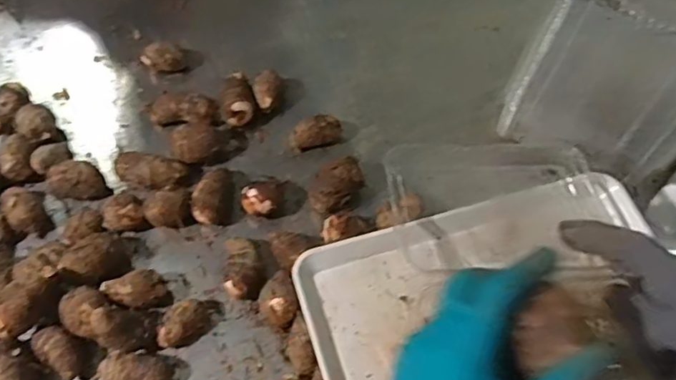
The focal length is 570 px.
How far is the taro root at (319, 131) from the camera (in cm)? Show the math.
Edge pixels: (289, 139), (342, 126)
Actual size: about 6.6 cm
Size in pixels = sqrt((342 - 289)^2 + (139 - 126)^2) = 55 px
Depth = focal length * actual size / size in pixels = 570 * 6.6 / 55 = 68.4 cm
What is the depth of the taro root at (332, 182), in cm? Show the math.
Edge pixels: (307, 198), (364, 176)
Actual size: about 6.8 cm
Size in pixels = sqrt((364 - 307)^2 + (198 - 176)^2) = 61 px
Depth = focal length * actual size / size in pixels = 570 * 6.8 / 61 = 63.5 cm
